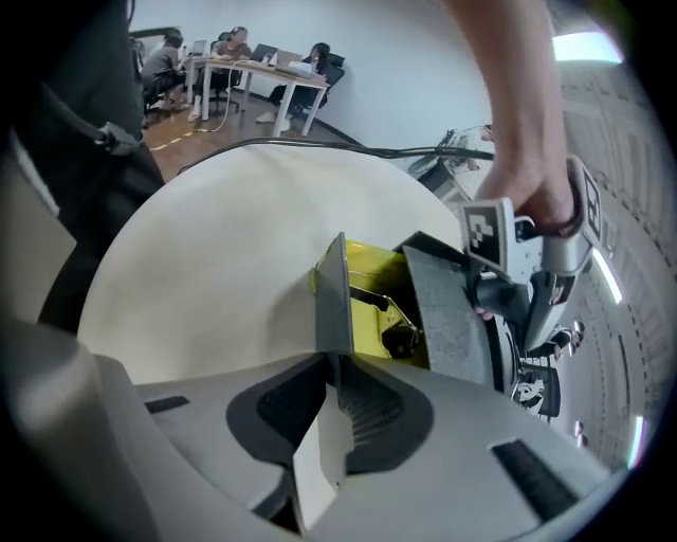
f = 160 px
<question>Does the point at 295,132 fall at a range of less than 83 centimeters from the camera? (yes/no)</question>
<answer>No</answer>
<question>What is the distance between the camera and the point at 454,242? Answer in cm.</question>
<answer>Maybe 38.1 centimeters.</answer>
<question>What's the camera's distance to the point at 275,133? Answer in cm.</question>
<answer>Around 153.2 centimeters.</answer>
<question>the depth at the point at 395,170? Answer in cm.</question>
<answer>Roughly 36.8 centimeters from the viewpoint.</answer>
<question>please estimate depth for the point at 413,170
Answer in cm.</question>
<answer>I'd say 231.8 centimeters.</answer>
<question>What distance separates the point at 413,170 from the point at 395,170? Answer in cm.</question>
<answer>I'd say 265.4 centimeters.</answer>
